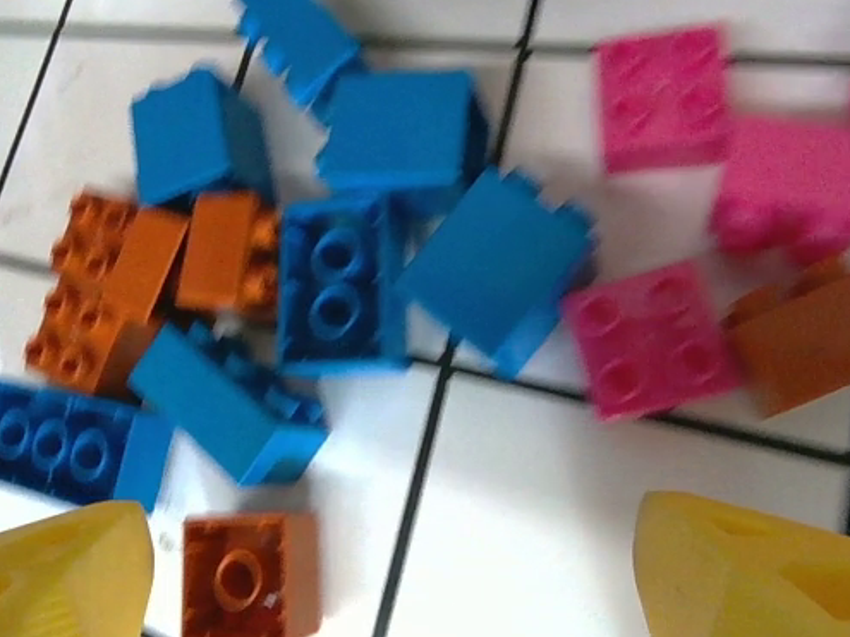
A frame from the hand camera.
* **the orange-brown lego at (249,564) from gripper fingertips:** 10 centimeters
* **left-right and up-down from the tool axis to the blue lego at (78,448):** left by 9 centimeters; down by 6 centimeters
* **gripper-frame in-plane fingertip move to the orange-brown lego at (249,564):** left by 3 centimeters; down by 7 centimeters
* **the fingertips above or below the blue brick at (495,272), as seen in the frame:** below
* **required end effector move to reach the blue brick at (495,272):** right by 3 centimeters; up by 0 centimeters; forward by 8 centimeters
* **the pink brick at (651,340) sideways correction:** right by 6 centimeters
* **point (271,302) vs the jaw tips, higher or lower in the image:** higher
